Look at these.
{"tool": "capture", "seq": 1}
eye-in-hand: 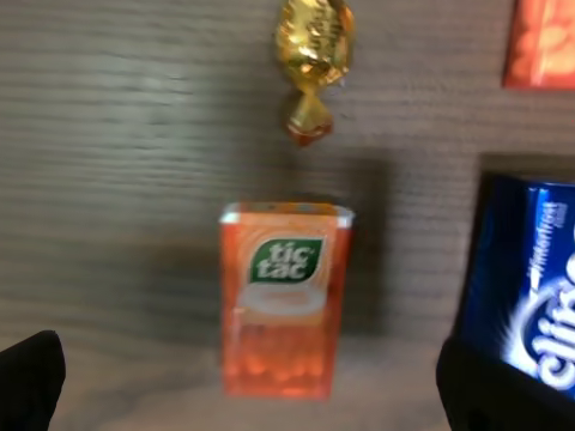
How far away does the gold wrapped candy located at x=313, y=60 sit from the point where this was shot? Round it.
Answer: 4 inches
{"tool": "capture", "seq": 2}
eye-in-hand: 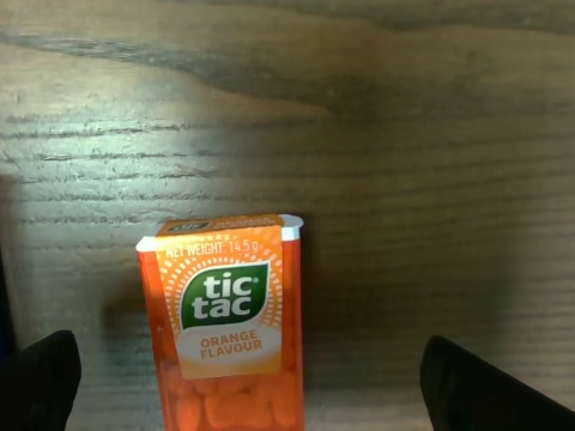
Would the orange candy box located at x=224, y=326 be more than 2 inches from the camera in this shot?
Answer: Yep
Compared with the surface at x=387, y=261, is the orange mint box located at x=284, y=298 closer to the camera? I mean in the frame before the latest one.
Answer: Yep
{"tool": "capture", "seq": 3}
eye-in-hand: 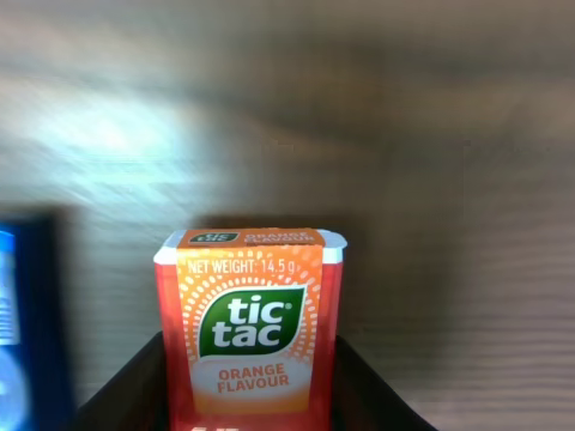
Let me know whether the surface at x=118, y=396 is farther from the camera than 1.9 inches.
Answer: Yep
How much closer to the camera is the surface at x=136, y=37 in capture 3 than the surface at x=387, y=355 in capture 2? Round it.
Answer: 1 inch
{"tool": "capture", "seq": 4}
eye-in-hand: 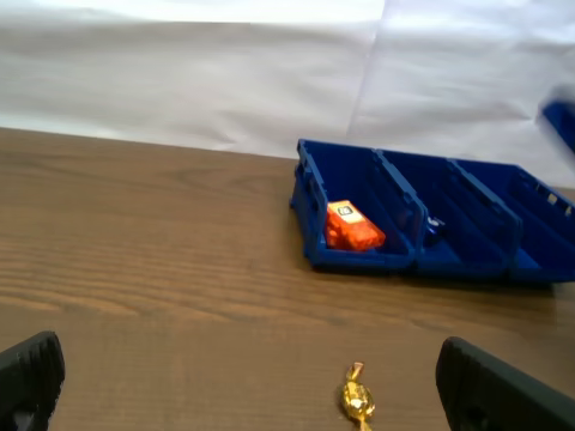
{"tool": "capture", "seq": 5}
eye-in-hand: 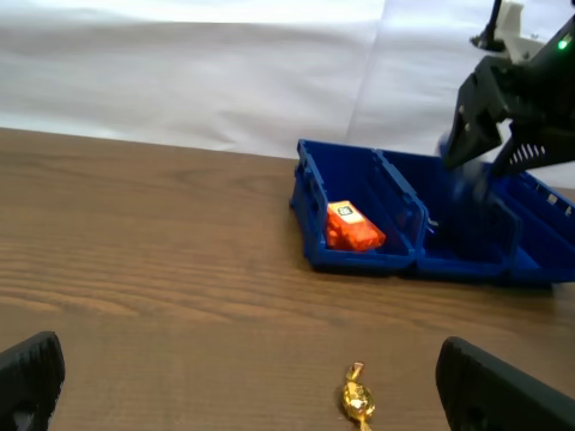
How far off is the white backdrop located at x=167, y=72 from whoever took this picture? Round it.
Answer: 21 inches
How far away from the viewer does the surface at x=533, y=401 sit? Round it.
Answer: 3 inches
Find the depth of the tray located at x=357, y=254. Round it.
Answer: 15 inches
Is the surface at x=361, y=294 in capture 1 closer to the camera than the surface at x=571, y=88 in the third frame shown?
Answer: Nope
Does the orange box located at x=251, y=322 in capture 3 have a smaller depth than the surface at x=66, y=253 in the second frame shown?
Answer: Yep
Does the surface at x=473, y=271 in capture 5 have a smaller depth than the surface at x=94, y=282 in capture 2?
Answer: Nope
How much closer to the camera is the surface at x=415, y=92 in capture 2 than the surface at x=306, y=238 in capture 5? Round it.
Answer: 12 inches
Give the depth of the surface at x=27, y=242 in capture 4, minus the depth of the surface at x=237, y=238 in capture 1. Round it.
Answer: 9 inches
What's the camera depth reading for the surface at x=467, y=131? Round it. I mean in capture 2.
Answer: 4 inches
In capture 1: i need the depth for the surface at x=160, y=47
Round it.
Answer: 4 inches
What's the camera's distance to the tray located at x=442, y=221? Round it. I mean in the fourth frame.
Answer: 20 inches
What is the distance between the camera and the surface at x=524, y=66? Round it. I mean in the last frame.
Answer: 13 inches
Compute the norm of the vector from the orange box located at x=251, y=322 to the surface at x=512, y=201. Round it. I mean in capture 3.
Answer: 3 inches
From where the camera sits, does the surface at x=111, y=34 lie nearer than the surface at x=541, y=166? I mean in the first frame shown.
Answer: Yep
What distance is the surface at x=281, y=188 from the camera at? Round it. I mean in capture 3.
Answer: 4 inches
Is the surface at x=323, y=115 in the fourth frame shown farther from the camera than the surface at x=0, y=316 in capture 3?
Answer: Yep
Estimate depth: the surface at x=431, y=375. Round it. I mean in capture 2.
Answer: 4 inches
